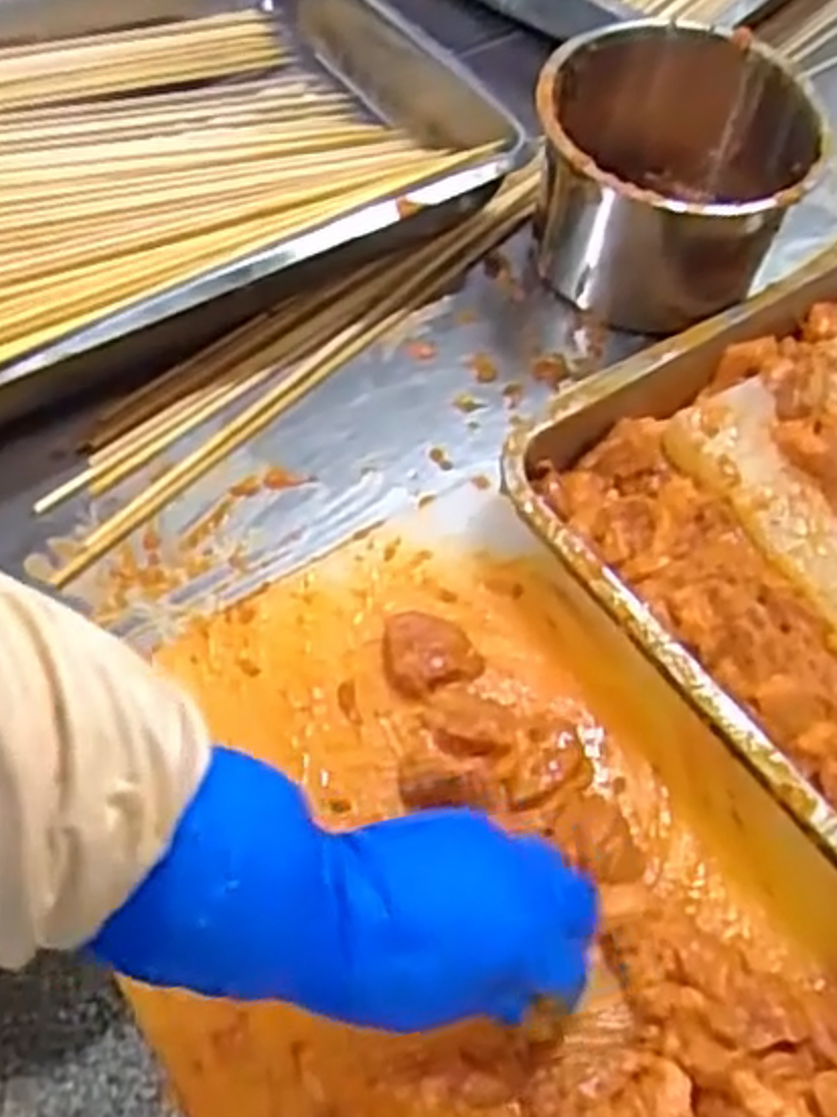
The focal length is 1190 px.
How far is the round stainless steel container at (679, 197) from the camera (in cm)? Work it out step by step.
Opposite edges: (654, 19), (654, 335)
Physical size ~ 19.9 cm
Apparent size = 335 - 19 = 316 px
Depth = focal length * physical size / apparent size = 1190 * 19.9 / 316 = 74.9 cm
